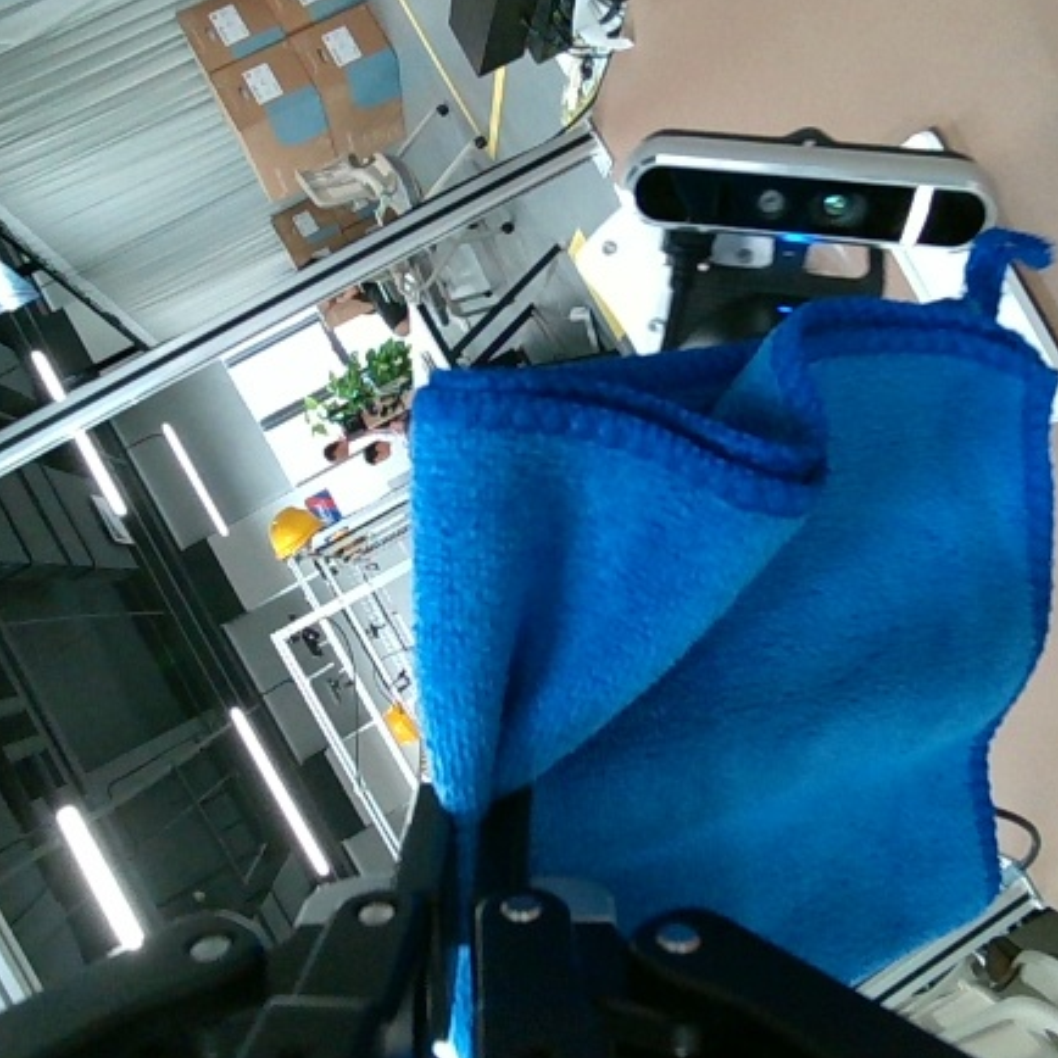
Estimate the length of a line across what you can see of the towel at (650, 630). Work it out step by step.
Physical size ≈ 11.1 cm
Edges: (416, 638), (1047, 617)
Size in pixels = √((1047 - 416)² + (638 - 617)²) = 631 px
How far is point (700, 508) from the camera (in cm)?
14.3
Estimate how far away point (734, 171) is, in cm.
26.7
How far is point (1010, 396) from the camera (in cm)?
16.2
